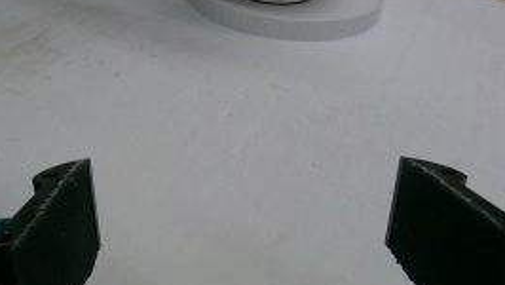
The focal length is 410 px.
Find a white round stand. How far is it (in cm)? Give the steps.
Position in the image: (340, 12)
Edge pixels: (198, 10), (380, 10)
Size in pixels = 380 - 198 = 182 px
Real size ≈ 14.5 cm
Depth = focal length · real size / size in pixels = 410 · 14.5 / 182 = 32.7 cm
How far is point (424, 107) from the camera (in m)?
0.25
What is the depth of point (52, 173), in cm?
9.7
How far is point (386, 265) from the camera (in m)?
0.17
